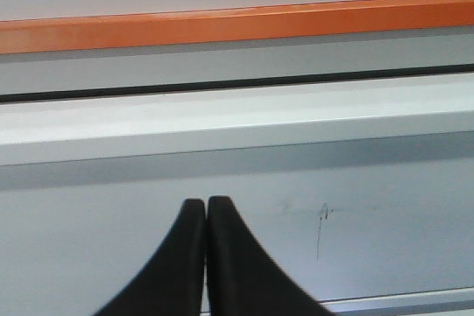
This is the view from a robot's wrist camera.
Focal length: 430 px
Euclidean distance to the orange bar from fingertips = 27.4 cm
